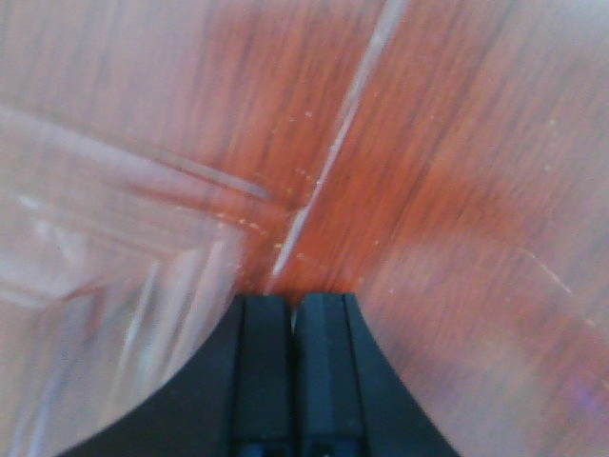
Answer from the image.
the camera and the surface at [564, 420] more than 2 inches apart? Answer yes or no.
Yes

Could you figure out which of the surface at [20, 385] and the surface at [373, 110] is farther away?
The surface at [20, 385]

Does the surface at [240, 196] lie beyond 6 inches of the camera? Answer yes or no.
No

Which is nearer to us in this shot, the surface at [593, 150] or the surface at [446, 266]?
The surface at [593, 150]

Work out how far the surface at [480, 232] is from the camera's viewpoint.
5.1 inches

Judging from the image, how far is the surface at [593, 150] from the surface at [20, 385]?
6.5 inches

